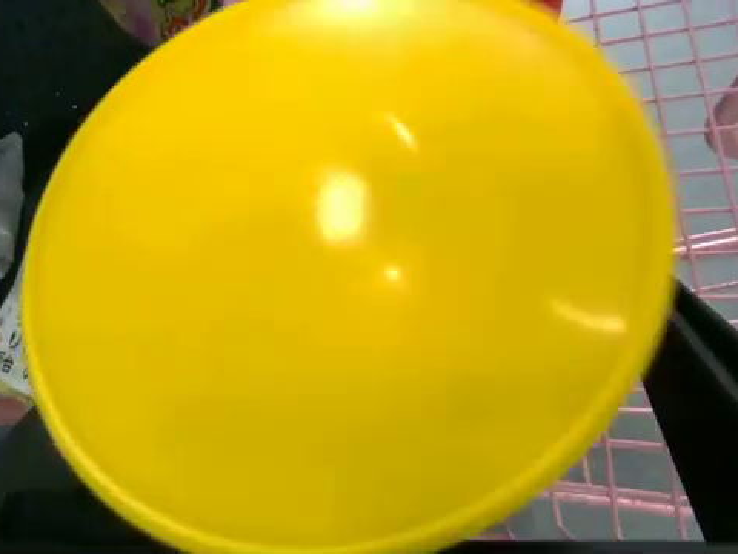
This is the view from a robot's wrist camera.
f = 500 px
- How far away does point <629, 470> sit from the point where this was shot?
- It's roughly 75.3 centimetres from the lens.
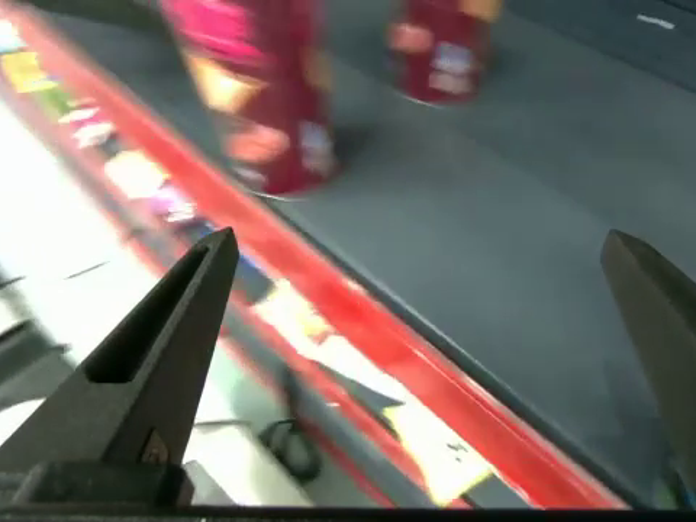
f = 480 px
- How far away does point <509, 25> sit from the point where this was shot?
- It's roughly 39.8 centimetres from the lens.
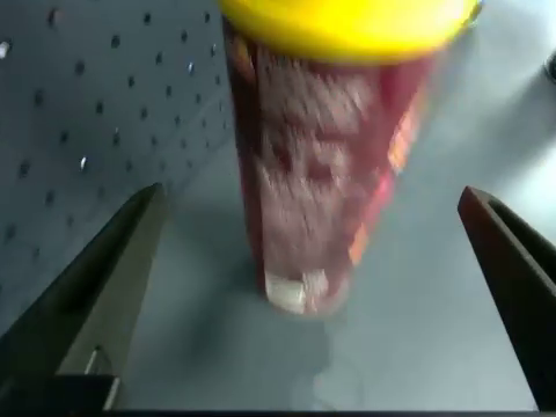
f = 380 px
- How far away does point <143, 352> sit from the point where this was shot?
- It's roughly 24.9 centimetres from the lens.
